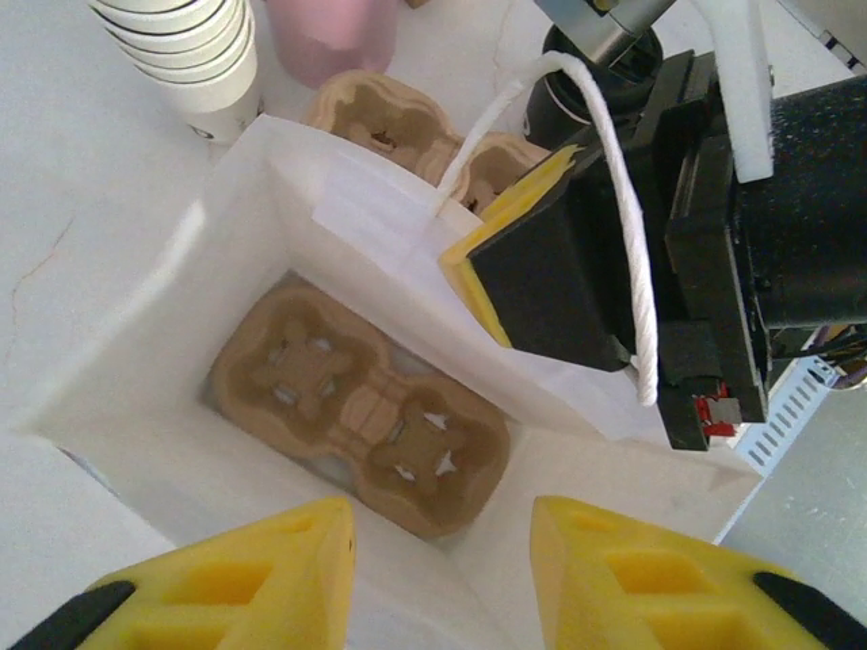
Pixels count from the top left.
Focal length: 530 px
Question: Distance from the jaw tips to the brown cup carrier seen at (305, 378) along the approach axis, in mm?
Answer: Approx. 256 mm.

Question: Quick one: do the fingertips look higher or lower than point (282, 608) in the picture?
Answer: Higher.

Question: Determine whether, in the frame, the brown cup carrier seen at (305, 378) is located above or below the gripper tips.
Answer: Above.

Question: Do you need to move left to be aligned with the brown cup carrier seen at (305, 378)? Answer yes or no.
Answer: Yes.

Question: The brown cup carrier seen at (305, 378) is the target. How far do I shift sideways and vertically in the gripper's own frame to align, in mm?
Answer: Left by 95 mm / down by 128 mm.

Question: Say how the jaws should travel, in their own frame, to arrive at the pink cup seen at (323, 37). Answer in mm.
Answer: Left by 87 mm / up by 94 mm / forward by 375 mm.

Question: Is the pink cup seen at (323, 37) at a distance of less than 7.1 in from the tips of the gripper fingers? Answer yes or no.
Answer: No.

